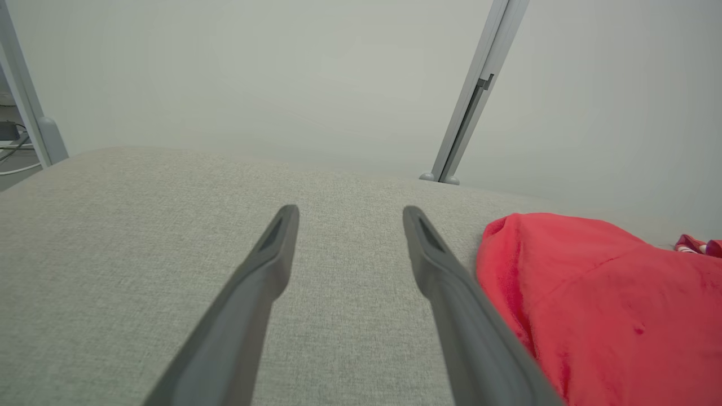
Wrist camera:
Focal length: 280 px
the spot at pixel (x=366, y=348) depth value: 18.5 cm.
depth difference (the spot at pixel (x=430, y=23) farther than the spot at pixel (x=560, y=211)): 14.2 cm.
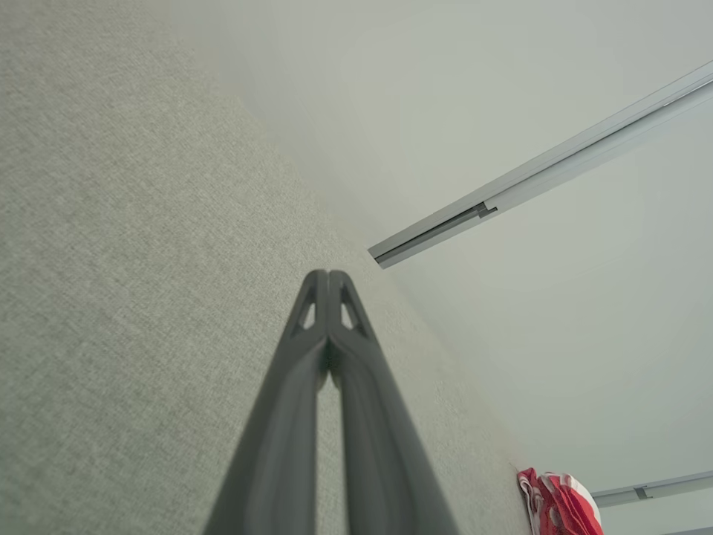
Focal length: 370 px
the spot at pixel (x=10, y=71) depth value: 16.0 cm.
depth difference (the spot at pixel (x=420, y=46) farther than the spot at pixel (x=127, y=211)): 38.8 cm.
